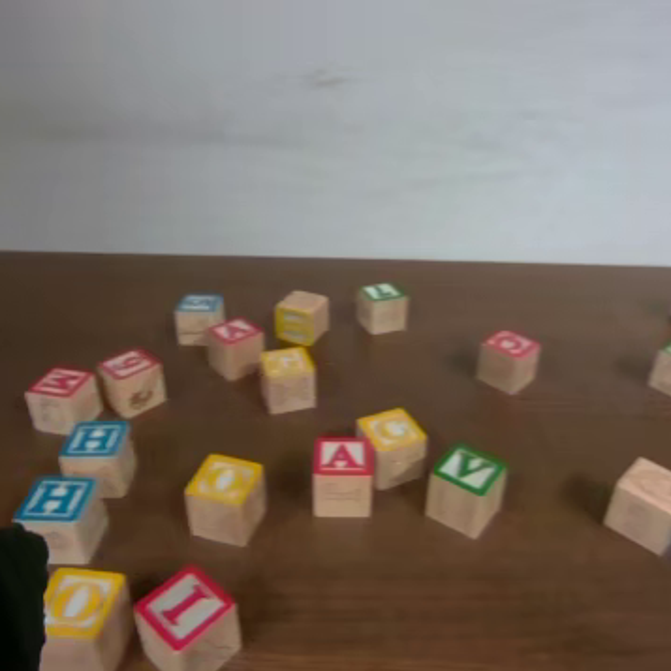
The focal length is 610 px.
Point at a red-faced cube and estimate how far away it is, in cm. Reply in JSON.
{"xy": [346, 461], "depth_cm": 32.0}
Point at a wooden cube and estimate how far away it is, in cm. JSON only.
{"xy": [224, 491], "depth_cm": 30.0}
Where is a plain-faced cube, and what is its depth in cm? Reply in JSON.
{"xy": [655, 499], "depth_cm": 30.0}
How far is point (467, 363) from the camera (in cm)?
46.0
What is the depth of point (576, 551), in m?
0.309
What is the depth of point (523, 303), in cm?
54.8
